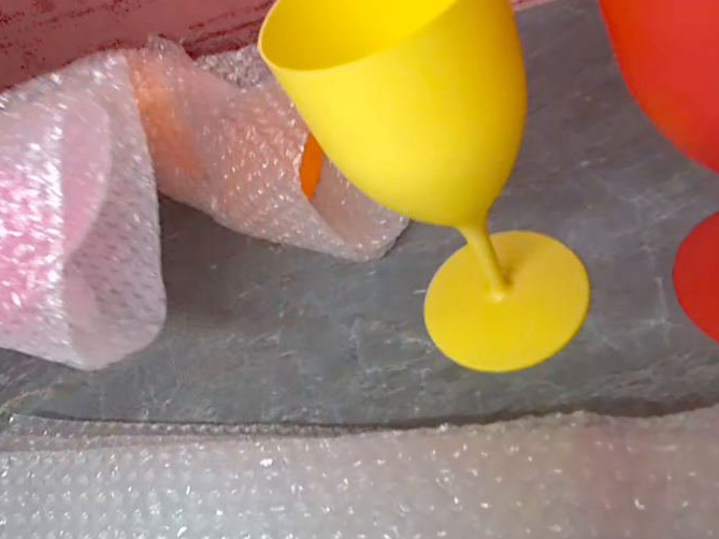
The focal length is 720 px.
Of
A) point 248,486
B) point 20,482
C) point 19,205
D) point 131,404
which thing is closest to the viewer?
point 19,205

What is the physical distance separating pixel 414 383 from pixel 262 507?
0.088 m

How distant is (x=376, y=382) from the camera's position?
1.169ft

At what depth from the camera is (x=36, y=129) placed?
28.0 centimetres

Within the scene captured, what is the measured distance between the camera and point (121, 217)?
0.300 metres

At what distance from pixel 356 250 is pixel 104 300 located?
0.132 meters

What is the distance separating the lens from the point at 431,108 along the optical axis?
0.235 meters

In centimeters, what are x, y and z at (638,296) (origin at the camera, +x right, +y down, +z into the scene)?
(11.5, 0.9, 33.4)

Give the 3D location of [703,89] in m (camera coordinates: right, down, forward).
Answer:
(0.092, -0.047, 0.213)

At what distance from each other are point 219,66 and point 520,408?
0.849ft

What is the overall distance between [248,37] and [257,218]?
0.244m

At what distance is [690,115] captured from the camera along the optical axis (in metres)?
0.226

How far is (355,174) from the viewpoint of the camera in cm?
26.7

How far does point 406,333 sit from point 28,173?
19.2 cm

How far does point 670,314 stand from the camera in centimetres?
32.5

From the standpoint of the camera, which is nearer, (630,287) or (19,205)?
(19,205)

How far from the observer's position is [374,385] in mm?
355

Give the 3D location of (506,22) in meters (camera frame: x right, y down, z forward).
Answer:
(0.046, -0.076, 0.241)

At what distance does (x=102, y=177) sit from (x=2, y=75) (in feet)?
1.477

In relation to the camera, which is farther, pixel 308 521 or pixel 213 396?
pixel 213 396

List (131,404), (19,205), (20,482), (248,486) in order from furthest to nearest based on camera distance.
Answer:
(131,404) → (20,482) → (248,486) → (19,205)

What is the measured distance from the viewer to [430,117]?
236 mm

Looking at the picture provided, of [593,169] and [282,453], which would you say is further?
[593,169]
